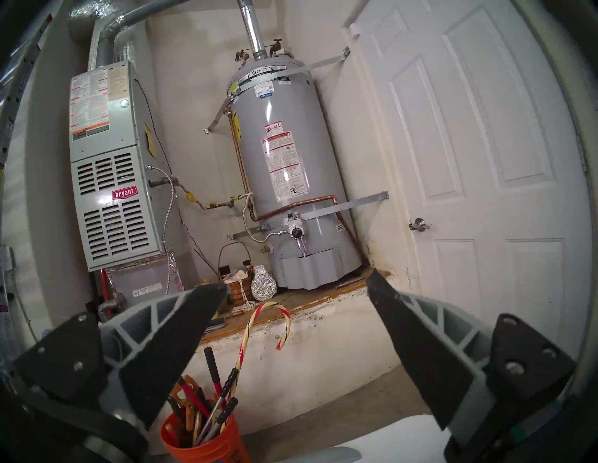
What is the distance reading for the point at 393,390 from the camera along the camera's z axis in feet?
3.703

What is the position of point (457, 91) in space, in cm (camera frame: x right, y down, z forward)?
(60.3, -50.2, 73.1)

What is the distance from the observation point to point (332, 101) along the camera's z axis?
4.753 ft

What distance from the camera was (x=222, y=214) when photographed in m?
1.771

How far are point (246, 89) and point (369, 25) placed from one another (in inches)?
30.92

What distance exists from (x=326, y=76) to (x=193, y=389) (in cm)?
189.8

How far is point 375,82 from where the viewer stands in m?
1.105

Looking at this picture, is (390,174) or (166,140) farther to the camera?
(166,140)

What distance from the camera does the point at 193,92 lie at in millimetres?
1749

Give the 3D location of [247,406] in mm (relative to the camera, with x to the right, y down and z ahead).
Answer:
(-241, 910, 1034)

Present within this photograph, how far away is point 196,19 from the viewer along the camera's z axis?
1.765 m

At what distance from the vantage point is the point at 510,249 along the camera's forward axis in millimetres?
686

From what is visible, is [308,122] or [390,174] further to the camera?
[308,122]

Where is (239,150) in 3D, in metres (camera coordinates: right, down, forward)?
(-0.371, -0.504, 1.477)

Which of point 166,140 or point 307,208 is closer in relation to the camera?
point 307,208

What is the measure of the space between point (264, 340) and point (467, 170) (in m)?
1.155

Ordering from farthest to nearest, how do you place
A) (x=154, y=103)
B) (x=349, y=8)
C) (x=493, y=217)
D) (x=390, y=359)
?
(x=154, y=103), (x=390, y=359), (x=349, y=8), (x=493, y=217)

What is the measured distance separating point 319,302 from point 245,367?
0.488m

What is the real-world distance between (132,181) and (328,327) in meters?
1.194

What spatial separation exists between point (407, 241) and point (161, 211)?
4.164ft

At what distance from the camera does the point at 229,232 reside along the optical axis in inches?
69.95

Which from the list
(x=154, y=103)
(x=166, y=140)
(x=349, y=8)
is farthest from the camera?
(x=166, y=140)

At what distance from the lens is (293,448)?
35.35 inches
